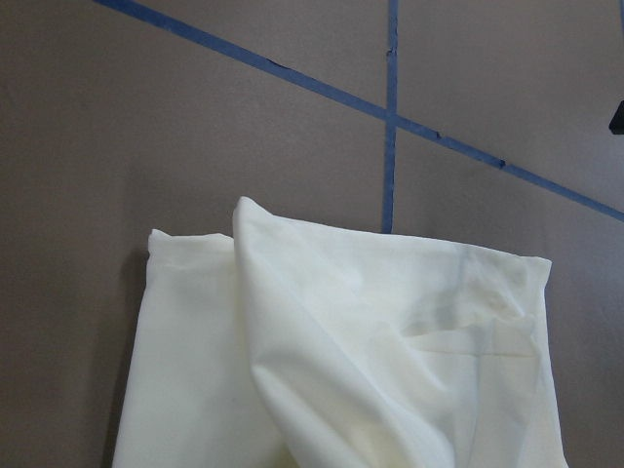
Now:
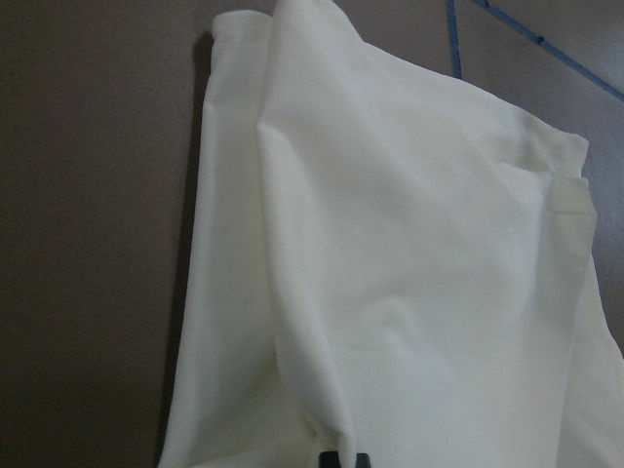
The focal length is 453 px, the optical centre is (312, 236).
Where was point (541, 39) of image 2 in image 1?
[504, 162]
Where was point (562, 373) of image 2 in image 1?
out of view
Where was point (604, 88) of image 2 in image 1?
[584, 203]
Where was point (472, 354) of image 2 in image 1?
out of view
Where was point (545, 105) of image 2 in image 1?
[500, 233]
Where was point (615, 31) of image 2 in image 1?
[607, 138]
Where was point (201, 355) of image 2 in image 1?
out of view
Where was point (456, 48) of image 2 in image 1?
[392, 188]
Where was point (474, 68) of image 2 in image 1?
[411, 206]
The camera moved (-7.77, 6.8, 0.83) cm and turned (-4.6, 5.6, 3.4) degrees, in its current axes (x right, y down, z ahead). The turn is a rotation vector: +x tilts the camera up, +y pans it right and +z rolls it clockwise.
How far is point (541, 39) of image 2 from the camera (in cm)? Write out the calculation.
Same point in image 1: (504, 162)
Lens distortion: small
Without the rotation = (504, 162) rotated by (4.6, -5.6, -3.4) degrees = (451, 118)
Parallax in x = 451 − 541 = -90 px
Pixels from centre = 451 − 312 = 139 px
Depth = (focal length × move right − pixels from centre × move ahead) ÷ parallax = (453 × (-7.77) − 139 × 0.83) ÷ (-90) = (-3519.81 − 115.37) ÷ (-90) = -3635.18 ÷ (-90) = 40.4 cm
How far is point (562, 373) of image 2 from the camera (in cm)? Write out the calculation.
Same point in image 1: out of view, so can't triangulate
Estimated depth ≈ 30.0 cm
